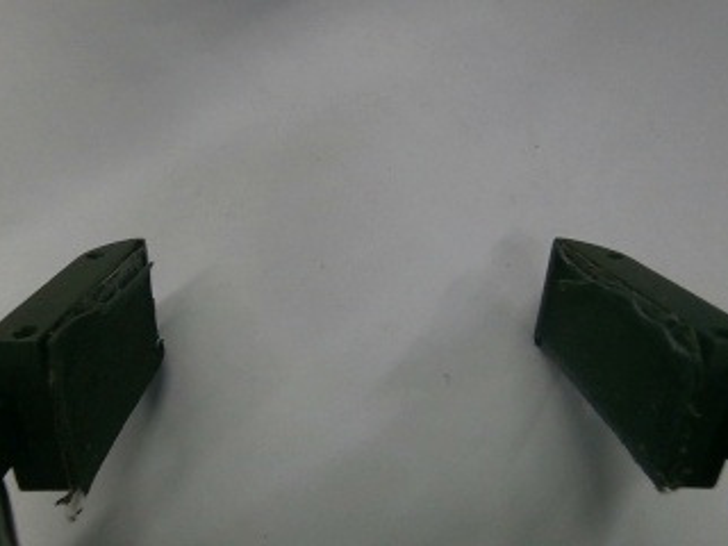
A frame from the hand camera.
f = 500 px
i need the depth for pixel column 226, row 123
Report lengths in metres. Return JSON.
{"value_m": 0.126}
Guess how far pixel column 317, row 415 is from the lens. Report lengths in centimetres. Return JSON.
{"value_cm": 9.7}
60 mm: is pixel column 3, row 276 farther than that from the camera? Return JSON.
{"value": true}
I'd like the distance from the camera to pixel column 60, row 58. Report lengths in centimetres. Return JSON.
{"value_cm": 13.2}
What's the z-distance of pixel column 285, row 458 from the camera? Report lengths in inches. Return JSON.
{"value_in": 3.6}
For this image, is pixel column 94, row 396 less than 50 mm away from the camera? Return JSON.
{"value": false}
